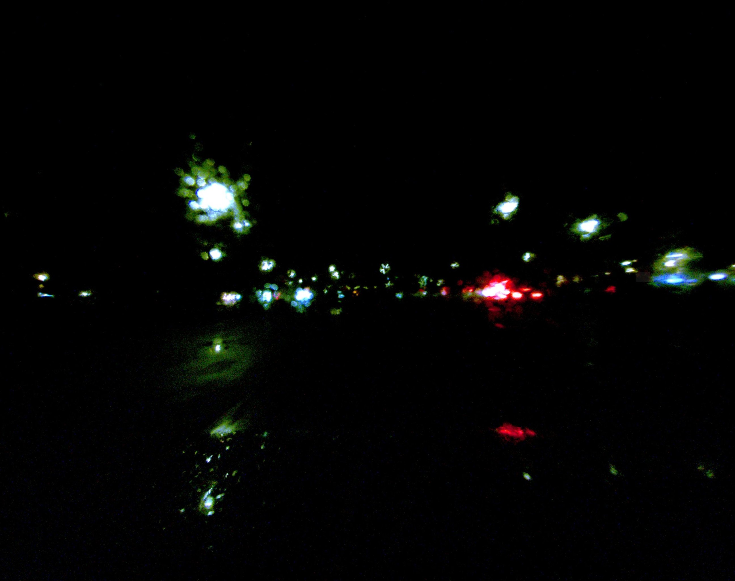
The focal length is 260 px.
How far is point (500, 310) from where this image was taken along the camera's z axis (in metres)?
9.63

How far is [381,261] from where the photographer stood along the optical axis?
61.9 meters

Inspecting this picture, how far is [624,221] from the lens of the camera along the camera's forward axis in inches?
534

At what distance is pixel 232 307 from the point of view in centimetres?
2574

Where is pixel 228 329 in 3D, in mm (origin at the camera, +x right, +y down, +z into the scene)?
(-6226, 1612, 11421)

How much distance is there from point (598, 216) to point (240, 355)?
18543 mm

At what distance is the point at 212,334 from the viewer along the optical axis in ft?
34.1

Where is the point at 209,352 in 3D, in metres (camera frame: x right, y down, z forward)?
(-4.43, 1.64, 7.18)

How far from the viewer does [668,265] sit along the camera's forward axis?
5877cm

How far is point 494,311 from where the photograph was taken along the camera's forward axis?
9629 mm

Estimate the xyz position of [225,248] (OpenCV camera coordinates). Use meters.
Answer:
(-13.18, -4.07, 23.72)

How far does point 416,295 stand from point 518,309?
86.8ft

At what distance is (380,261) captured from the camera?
203 ft

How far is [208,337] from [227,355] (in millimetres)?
3536

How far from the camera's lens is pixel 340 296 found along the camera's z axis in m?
37.5

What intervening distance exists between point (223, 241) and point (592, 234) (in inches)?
1261

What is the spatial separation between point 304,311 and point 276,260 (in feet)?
14.8

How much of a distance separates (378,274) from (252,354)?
56.7 metres
